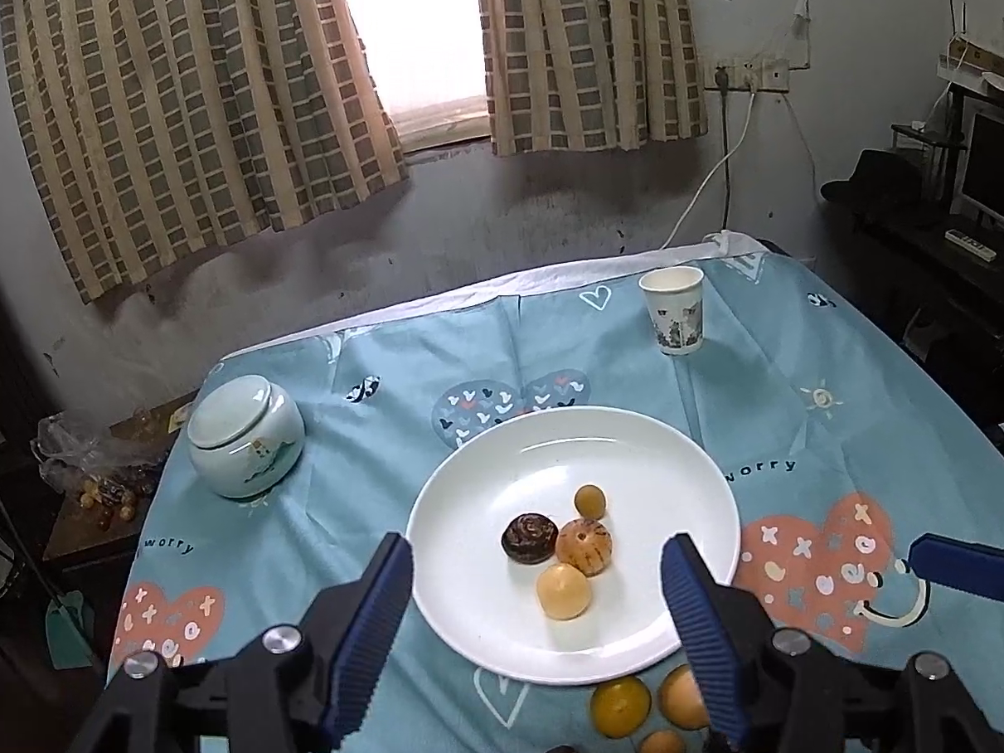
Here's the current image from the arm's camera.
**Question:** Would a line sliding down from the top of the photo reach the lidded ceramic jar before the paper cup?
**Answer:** no

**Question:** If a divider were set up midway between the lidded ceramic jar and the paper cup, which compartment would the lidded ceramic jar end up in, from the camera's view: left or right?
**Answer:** left

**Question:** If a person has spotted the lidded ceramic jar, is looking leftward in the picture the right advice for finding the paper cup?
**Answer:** no

